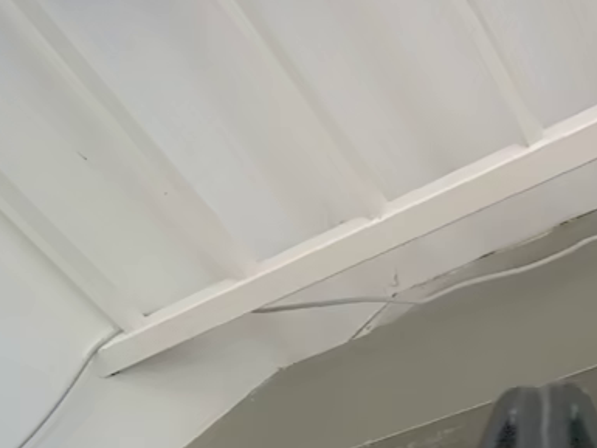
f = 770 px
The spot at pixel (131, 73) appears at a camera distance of 113.5 cm.
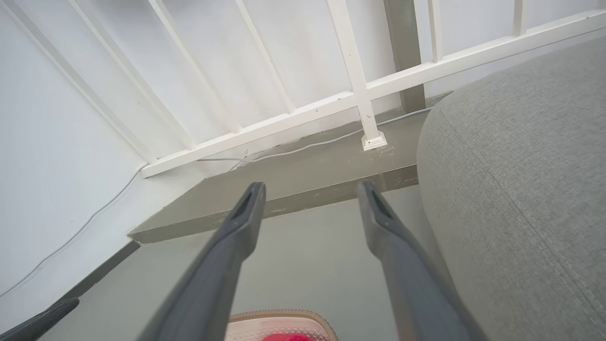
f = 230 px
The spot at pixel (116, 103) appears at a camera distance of 76.4 cm.
